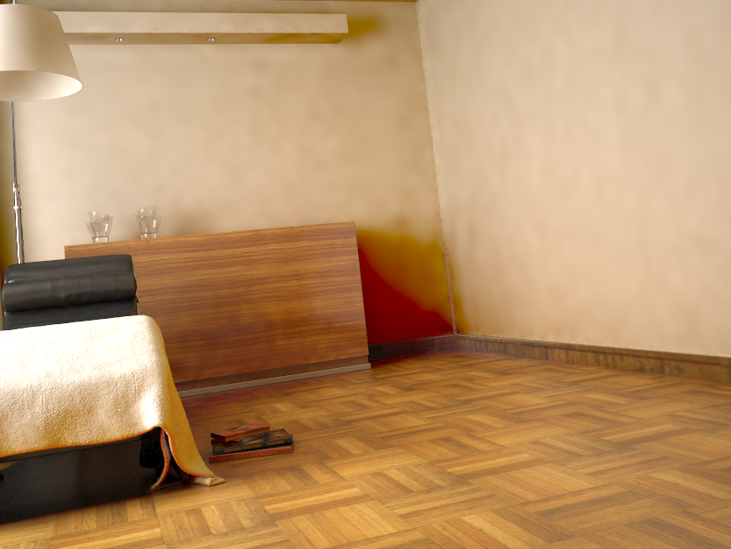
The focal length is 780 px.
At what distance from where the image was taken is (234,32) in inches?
188

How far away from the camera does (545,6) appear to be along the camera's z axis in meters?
3.93

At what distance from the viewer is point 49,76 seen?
3.07 metres

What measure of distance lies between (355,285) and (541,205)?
4.06ft

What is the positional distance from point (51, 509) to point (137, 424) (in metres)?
0.35

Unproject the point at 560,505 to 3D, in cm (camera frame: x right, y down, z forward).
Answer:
(45, 52, 184)

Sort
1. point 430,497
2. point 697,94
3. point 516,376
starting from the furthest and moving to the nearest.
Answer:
point 516,376
point 697,94
point 430,497

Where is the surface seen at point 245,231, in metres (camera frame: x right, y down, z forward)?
(-0.70, -0.25, 4.54)

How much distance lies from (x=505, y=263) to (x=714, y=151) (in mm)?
1788

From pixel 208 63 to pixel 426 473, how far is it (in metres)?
3.52

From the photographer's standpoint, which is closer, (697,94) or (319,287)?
(697,94)

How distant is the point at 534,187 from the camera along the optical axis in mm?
4251

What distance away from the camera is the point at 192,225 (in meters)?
4.88

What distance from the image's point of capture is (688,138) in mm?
3117

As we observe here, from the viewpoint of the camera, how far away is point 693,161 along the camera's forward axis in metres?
3.11

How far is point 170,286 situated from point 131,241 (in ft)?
1.10

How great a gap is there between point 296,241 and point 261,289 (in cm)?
35

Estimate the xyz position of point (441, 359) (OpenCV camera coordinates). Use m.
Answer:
(0.47, 0.52, 4.85)

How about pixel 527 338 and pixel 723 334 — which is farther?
pixel 527 338

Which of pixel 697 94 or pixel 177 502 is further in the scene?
pixel 697 94

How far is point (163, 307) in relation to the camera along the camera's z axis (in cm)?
438

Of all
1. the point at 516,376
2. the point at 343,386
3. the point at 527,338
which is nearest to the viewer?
the point at 516,376

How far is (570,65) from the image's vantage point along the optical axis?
3.79 m
